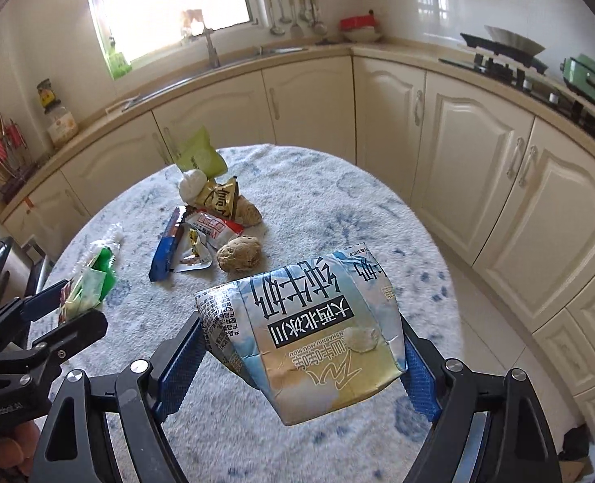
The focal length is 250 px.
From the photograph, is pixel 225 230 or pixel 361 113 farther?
pixel 361 113

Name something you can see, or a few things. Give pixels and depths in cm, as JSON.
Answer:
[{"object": "crushed milk carton", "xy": [312, 341], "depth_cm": 7.9}]

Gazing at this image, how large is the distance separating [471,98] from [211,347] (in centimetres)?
84.8

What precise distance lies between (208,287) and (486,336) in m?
1.001

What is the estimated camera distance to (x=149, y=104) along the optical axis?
0.655 m

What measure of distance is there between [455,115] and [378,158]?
508 mm

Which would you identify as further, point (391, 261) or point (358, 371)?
point (391, 261)

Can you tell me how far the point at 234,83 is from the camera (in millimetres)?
756

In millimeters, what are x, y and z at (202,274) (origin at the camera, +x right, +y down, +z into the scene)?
(-91, 31, 229)

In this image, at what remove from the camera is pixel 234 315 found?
0.088 metres

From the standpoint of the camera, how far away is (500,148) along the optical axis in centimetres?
52.6

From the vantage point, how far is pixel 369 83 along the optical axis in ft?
2.886

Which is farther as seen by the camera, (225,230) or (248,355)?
(225,230)

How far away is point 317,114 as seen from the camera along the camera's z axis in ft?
3.248

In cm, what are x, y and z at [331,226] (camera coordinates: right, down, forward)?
(3.4, -1.5, 24.8)

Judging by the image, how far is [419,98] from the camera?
711 millimetres

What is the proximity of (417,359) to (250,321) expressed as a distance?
0.061 meters

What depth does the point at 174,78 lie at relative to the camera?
1012mm
